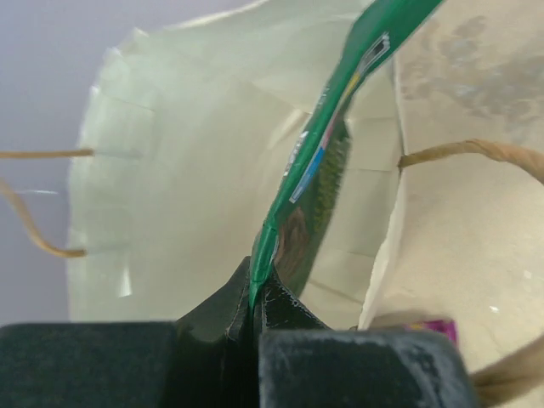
If I'm looking through this camera, how far away is the point at 416,179? (Unit: millimeters) Return JSON. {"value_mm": 416}
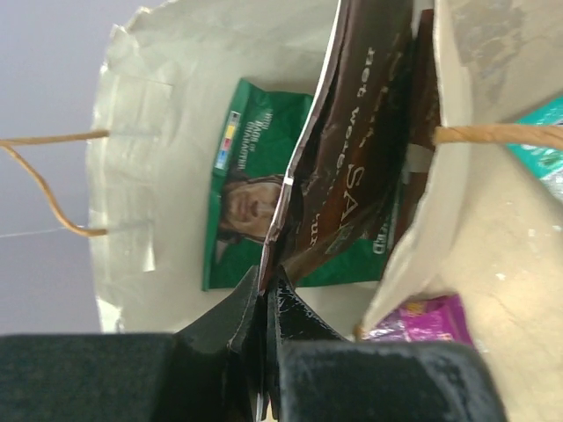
If I'm looking through this camera, how far away is the point at 128,51? (Unit: millimeters) Return JSON. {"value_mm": 215}
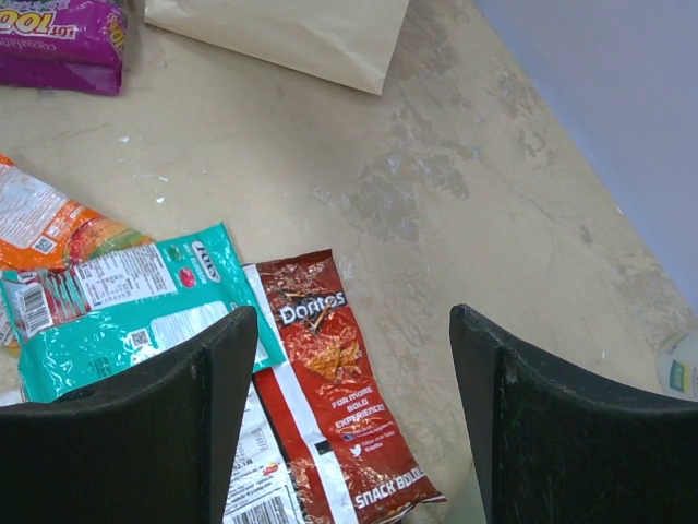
If I'm looking through this camera, how far away is the point at 478,272? (Unit: millimeters) Return JSON. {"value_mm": 444}
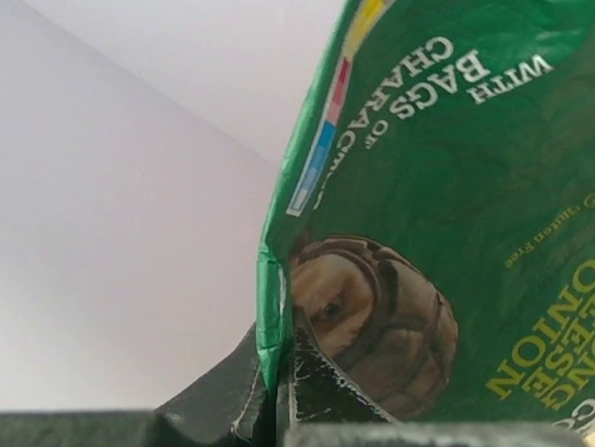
If I'm looking through this camera, how far away is the point at 403,35? (Unit: millimeters) Return JSON. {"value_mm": 122}
